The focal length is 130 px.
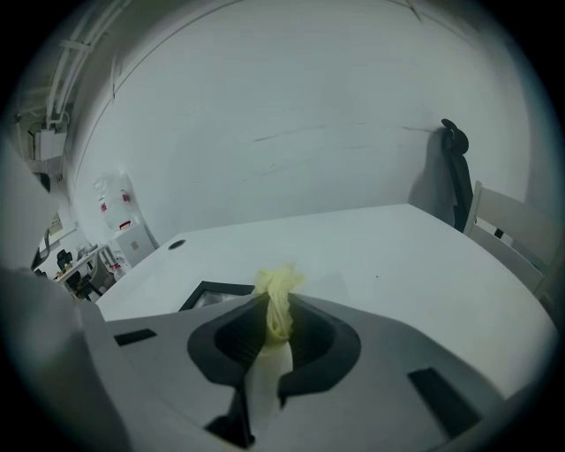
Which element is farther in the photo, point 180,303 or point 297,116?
point 297,116

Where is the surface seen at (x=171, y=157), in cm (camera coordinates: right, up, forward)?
(-65.9, 42.5, 62.3)

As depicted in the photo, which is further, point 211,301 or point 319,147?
point 319,147

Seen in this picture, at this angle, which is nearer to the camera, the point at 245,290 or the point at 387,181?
the point at 245,290

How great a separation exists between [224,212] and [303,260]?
0.637 metres

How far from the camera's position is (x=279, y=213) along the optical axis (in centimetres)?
68.9

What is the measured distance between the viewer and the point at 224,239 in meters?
0.359

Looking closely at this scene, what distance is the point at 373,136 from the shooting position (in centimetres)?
46.9

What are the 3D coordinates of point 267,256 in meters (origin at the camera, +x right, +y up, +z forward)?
(-0.024, -0.056, 0.252)

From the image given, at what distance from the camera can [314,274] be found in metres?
0.189

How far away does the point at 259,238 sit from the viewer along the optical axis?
32.3cm

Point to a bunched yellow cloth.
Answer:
(278, 299)

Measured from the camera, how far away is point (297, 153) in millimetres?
556

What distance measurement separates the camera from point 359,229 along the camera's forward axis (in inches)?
10.57

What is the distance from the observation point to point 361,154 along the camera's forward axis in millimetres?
515

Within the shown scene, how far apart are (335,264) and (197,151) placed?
32.25 inches

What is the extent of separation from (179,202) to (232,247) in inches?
28.60

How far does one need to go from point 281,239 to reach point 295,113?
56.5 cm
